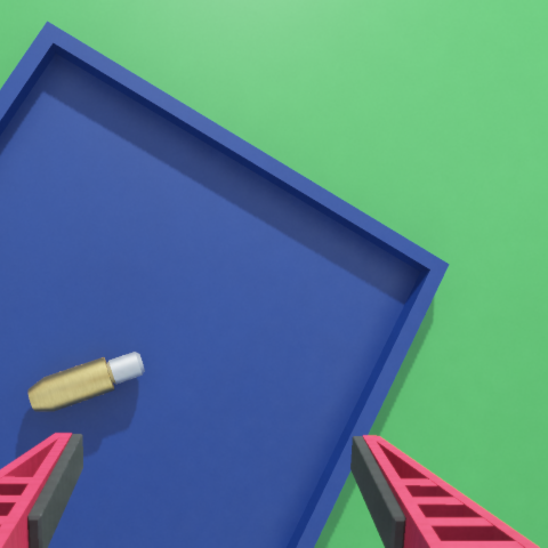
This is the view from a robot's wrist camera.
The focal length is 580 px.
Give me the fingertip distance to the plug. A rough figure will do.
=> The separation between the fingertips and the plug measures 11 cm.
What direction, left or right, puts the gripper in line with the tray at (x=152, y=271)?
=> To line up with the tray, the gripper must shift left.
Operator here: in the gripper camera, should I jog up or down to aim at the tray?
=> To be aimed dead at the tray, I should move in my camera view up.
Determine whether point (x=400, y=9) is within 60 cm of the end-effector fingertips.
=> Yes
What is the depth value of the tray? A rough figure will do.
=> In camera coordinates, the tray has a depth of 25 cm.
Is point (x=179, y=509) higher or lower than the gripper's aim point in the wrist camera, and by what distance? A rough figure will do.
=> The vertical component of point (x=179, y=509)'s offset from the gripper axis, in the wrist image, is 8 cm down.
